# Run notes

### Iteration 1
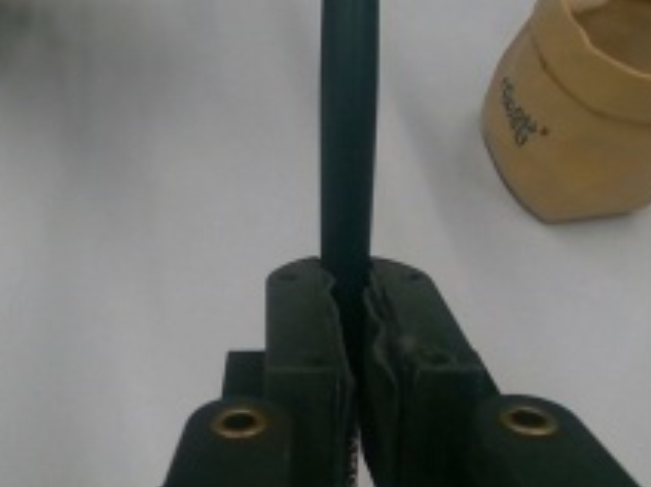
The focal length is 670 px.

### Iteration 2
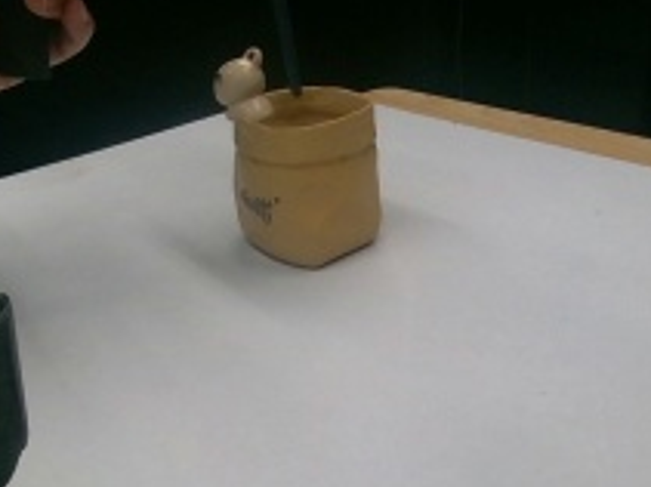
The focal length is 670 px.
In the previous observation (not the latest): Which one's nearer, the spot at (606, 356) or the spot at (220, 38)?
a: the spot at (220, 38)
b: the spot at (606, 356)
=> b
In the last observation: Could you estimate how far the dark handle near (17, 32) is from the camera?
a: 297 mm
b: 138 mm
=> a
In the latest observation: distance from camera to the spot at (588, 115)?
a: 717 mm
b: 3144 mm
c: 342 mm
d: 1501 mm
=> d
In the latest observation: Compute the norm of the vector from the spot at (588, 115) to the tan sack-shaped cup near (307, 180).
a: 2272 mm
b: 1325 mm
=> b
